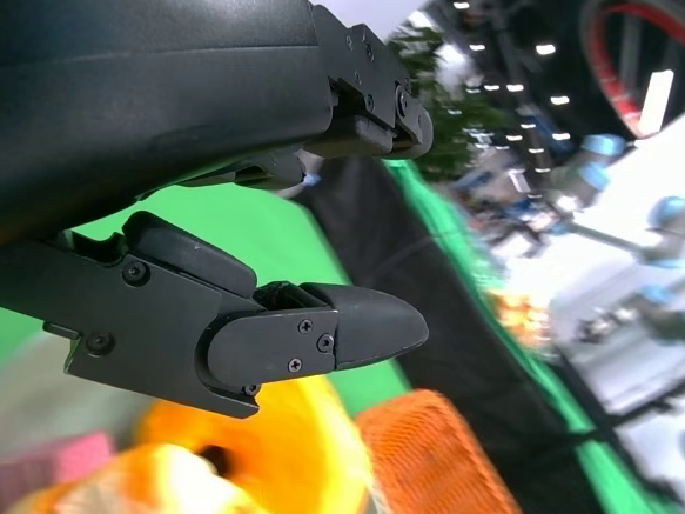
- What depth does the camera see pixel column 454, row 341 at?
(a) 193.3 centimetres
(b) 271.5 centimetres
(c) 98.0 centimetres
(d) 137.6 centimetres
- c
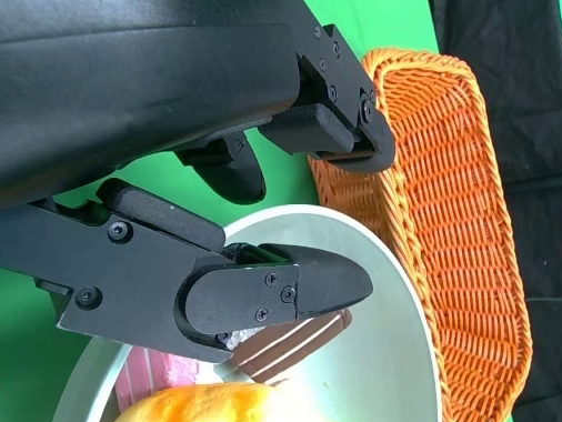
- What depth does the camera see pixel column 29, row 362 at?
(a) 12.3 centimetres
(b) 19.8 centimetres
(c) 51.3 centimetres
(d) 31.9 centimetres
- b
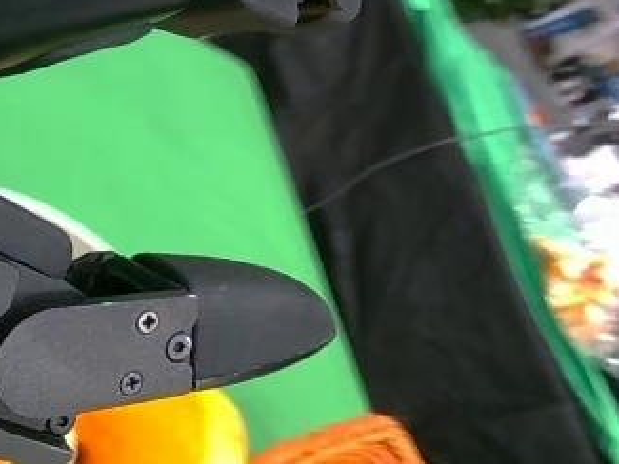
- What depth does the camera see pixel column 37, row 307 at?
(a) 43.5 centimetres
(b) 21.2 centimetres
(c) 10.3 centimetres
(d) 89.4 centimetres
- c
